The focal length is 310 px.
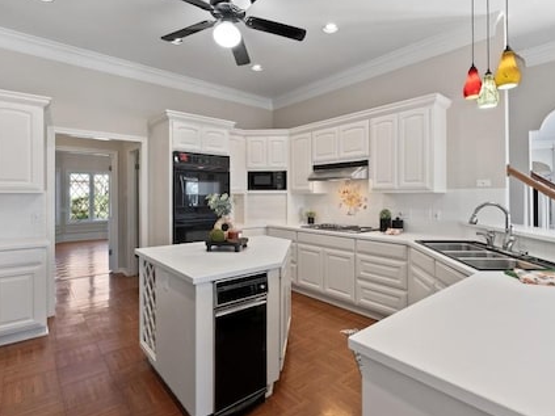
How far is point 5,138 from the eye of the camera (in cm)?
288

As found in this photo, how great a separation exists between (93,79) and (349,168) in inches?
131

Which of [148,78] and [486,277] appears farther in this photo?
[148,78]

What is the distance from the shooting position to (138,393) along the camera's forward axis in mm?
2125

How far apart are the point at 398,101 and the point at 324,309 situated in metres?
2.62

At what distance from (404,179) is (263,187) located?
213 centimetres

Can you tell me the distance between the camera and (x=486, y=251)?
2408 millimetres

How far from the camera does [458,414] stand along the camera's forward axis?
701 mm

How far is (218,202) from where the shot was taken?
2.33 meters

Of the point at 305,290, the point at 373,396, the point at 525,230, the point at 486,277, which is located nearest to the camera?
the point at 373,396

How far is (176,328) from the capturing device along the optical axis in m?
1.88

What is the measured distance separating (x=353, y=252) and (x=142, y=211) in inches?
113

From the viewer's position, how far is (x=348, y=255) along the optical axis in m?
3.48

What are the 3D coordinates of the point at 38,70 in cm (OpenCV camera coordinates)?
(-264, -154, 347)

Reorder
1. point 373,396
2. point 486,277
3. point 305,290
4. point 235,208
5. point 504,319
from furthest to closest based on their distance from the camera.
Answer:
point 235,208, point 305,290, point 486,277, point 504,319, point 373,396

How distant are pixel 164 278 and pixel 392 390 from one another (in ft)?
5.20

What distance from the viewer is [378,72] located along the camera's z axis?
12.7 ft

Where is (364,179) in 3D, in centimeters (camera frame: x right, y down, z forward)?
(109, -37, 378)

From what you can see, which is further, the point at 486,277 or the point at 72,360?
the point at 72,360

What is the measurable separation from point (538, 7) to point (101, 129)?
4800 millimetres

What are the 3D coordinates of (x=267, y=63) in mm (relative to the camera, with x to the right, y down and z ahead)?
(-127, -1905, 3995)

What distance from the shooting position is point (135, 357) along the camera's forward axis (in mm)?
2578

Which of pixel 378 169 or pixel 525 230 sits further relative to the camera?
pixel 378 169
